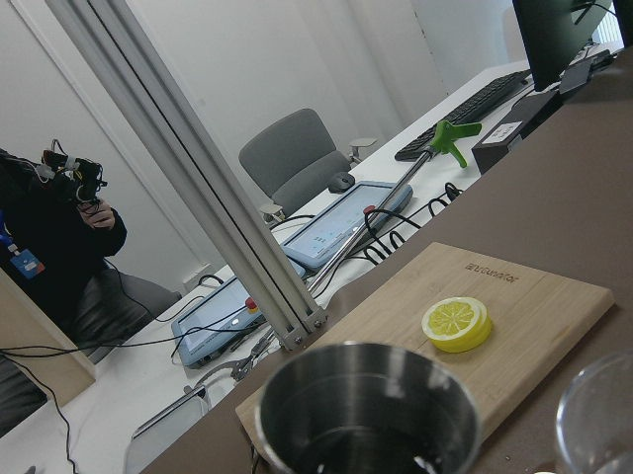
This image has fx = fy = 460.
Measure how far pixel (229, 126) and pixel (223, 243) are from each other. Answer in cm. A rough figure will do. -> approx 206 cm
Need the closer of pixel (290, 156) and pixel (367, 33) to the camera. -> Pixel (290, 156) sits closer.
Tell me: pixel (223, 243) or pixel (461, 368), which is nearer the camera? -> Looks like pixel (461, 368).
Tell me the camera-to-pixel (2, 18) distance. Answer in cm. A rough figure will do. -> Its depth is about 196 cm.
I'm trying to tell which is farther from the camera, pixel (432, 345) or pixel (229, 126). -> Pixel (229, 126) is further away.
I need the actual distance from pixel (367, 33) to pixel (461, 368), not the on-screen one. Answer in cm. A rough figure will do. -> The distance is about 236 cm.
